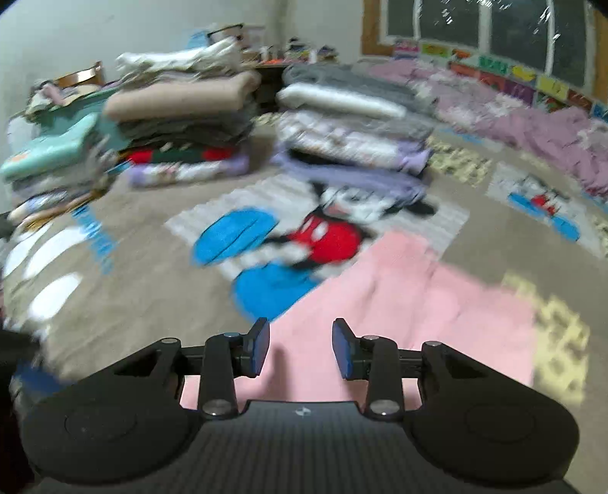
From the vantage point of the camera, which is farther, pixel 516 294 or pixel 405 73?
pixel 405 73

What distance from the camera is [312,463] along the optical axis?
0.040m

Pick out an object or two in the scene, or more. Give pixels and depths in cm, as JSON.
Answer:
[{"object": "blanket", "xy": [132, 305], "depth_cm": 23.4}, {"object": "pink sweatshirt", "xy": [419, 305], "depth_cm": 23.1}]

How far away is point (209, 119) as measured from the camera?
410mm

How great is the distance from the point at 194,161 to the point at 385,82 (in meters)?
0.336

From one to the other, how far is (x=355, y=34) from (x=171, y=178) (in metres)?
1.731

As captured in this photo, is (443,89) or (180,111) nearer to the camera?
(180,111)

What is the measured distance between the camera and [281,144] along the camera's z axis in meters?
0.513

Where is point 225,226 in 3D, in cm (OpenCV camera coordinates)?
(-9.6, -2.6, 34.1)

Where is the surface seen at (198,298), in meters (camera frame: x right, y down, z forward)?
(-0.096, 0.047, 0.245)

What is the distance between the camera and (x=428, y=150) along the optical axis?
0.401 m

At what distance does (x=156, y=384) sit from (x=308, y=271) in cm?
22.4

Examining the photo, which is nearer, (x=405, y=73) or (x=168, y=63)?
(x=168, y=63)

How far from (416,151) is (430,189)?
8.9cm

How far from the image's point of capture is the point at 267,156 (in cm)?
55.4

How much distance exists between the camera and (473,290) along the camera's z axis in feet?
0.824

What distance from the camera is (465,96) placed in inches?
41.04

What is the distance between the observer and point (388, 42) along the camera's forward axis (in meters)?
1.367
